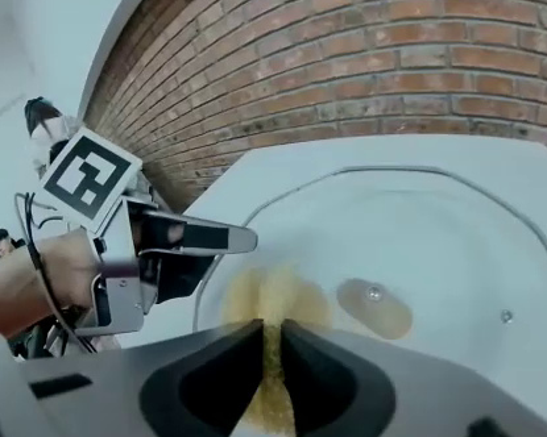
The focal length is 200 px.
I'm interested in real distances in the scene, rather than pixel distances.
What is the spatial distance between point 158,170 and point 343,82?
1422 mm

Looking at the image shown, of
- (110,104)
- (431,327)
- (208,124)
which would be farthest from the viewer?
(110,104)

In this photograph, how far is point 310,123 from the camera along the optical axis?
0.617m

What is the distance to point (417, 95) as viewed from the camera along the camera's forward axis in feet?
1.321

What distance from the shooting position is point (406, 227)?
0.769 ft

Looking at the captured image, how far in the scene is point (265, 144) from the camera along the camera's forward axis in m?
0.770

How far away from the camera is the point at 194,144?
98.2 cm

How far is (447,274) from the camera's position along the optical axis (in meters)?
0.171

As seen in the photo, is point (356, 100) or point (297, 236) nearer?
point (297, 236)

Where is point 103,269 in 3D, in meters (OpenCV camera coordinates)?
(-0.123, 0.036, 0.116)

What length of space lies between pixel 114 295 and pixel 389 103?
66.1 cm

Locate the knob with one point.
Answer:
(374, 306)

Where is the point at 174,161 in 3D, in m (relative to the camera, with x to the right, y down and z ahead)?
(-0.639, -0.375, 1.193)

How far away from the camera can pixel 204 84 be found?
2.259ft

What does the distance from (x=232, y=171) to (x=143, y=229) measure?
45.1 centimetres

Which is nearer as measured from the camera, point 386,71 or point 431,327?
point 431,327

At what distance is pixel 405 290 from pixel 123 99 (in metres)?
1.598

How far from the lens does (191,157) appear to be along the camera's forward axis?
1.074m
